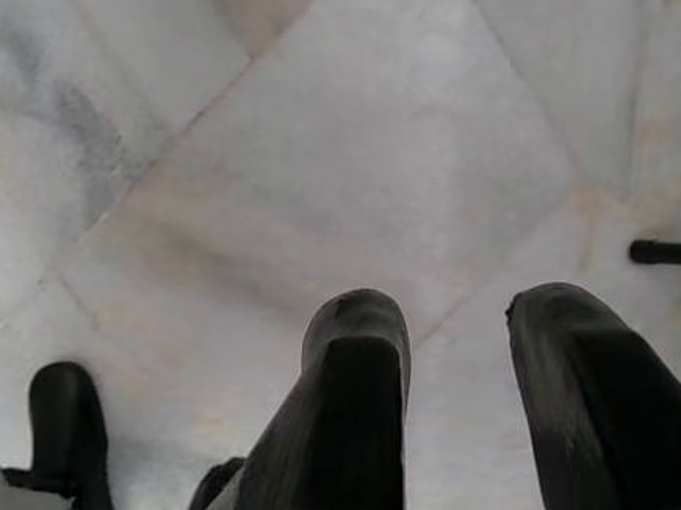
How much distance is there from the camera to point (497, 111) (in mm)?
658

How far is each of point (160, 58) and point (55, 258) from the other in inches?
9.54

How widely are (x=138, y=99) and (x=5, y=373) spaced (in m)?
0.326

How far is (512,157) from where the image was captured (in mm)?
656

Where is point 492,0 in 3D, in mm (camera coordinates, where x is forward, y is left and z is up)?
(660, -161, 270)

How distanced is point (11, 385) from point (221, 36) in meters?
0.436

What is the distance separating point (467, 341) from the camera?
0.660 metres

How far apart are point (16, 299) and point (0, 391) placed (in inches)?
3.94

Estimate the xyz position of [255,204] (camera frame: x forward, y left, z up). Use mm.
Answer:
(672, 89, 55)

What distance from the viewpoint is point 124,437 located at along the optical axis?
26.71 inches

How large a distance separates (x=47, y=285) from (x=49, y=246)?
0.042 metres

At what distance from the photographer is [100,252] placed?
0.683 m

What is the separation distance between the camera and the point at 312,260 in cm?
66.8

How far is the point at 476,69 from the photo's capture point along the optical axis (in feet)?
2.164

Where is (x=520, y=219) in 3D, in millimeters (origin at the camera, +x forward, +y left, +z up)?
(655, -188, 37)

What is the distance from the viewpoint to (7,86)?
27.36 inches

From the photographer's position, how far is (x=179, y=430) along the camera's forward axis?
0.675 meters

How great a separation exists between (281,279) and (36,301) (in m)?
0.264
